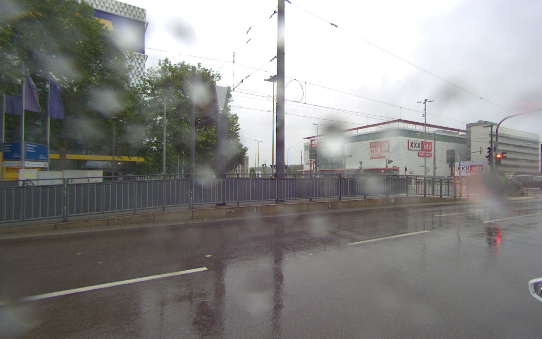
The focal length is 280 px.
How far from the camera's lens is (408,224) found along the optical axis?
12974 mm

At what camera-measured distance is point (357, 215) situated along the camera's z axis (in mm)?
11066

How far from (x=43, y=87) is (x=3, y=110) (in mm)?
8674

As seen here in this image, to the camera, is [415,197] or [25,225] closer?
[25,225]

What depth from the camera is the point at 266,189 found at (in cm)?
902

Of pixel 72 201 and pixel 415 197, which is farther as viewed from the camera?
pixel 415 197

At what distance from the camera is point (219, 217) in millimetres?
7872

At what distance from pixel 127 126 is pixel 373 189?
27.1 meters

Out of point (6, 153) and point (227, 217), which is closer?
point (227, 217)

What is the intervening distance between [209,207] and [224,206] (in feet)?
1.41

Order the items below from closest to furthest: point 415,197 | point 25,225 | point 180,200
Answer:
point 25,225, point 180,200, point 415,197

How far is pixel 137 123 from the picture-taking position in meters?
31.5

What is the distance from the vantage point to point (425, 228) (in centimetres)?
727

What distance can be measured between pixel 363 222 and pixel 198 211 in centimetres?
686

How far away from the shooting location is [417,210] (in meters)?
13.3

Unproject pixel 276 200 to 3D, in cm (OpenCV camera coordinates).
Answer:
(11, 92, 931)

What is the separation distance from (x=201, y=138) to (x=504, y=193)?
29.5 m

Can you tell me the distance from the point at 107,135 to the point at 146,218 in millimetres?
34758

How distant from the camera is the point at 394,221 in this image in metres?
12.4

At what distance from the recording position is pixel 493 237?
20.2 metres

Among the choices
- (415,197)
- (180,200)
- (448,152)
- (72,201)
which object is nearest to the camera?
(72,201)

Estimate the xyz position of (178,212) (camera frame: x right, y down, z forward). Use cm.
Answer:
(-255, 106, 750)

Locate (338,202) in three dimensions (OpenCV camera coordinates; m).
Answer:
(2.49, 1.15, 10.54)
